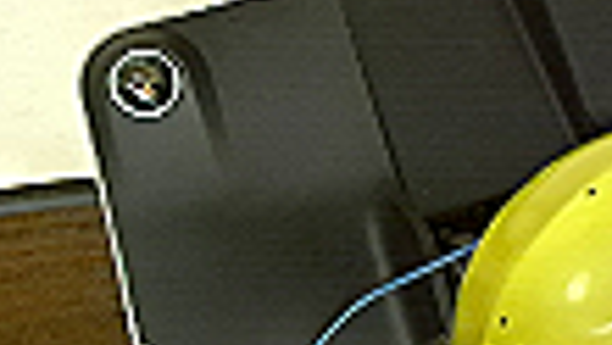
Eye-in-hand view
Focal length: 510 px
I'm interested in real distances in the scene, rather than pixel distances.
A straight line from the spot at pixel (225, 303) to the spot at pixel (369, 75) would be 0.236 m long.
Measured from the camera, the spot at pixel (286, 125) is 0.421 m away.
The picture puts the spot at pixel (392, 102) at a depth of 0.464 m.
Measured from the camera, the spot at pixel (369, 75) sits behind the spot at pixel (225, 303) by 0.065 m.
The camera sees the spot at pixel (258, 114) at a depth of 0.423 m.
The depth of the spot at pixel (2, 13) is 0.703 m.
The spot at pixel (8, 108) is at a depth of 0.682 m.
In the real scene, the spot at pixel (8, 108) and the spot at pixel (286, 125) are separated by 0.446 m, point to point.
